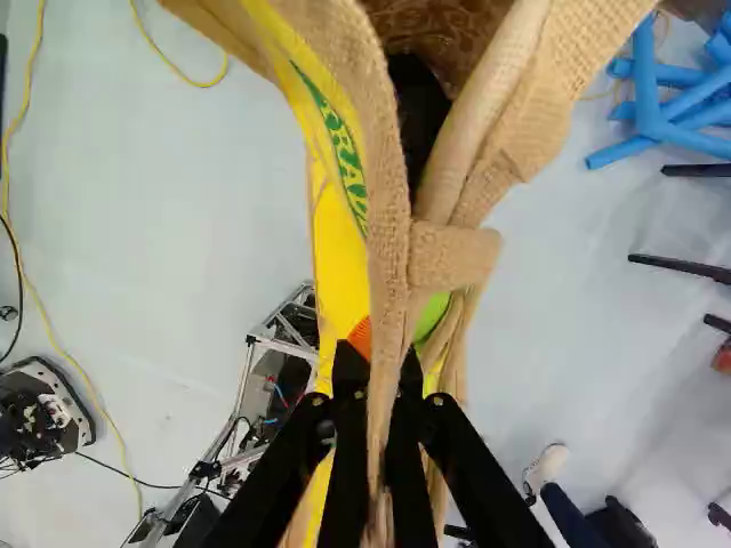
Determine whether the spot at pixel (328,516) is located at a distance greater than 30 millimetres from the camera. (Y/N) Y
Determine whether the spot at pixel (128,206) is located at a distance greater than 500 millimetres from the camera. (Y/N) Y
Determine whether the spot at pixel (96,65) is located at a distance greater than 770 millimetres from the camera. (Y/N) Y
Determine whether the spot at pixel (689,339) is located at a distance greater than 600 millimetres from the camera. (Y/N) Y
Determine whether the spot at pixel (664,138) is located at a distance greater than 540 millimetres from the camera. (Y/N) Y
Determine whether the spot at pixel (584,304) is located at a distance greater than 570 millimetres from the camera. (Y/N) Y
